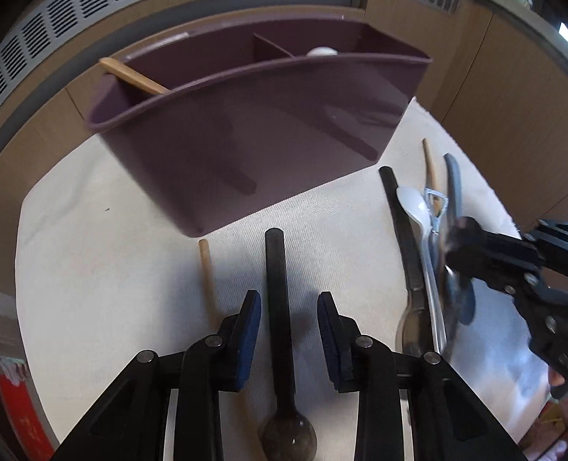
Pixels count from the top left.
| the white cloth at (x=99, y=264) camera range | 14 cm |
| the wooden utensil at (x=133, y=76) distance from lens | 8 cm |
| distance from the purple divided caddy at (x=249, y=132) to the spot at pixel (x=141, y=217) | 12 cm |
| the dark round-bowled spoon at (x=277, y=282) depth | 14 cm |
| the spot at pixel (x=391, y=100)/the spot at pixel (x=295, y=72) farther from lens | the spot at pixel (x=391, y=100) |
| depth reading for the purple divided caddy at (x=249, y=132) | 9 cm |
